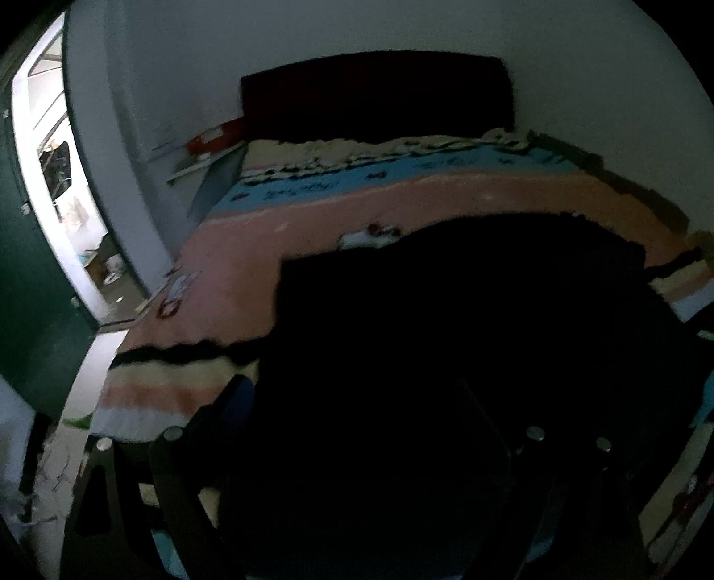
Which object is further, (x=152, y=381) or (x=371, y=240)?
(x=371, y=240)

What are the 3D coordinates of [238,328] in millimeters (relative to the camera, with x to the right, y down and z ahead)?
(-165, 40, 370)

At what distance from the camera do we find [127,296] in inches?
60.69

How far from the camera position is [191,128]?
3.427 feet

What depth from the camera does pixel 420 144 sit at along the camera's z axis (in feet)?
3.609

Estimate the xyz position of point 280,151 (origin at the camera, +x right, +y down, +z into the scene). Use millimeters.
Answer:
(-346, -716, 1147)

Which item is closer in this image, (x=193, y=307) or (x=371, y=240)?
(x=193, y=307)

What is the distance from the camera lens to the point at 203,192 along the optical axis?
109.7 cm

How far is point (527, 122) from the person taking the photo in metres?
1.041

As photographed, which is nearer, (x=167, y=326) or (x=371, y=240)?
(x=167, y=326)

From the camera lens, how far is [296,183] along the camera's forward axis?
3.050ft

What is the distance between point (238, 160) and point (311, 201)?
77.5 centimetres

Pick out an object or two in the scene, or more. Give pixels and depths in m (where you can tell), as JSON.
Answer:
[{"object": "striped blanket", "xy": [250, 268], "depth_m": 0.507}, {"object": "black garment", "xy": [446, 357]}, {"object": "headboard", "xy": [375, 96], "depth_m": 1.106}]

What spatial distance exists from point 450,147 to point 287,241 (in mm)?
901

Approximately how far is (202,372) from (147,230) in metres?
0.970

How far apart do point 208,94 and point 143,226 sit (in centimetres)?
87.1

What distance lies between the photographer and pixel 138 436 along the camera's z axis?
243mm

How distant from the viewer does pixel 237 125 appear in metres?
1.116
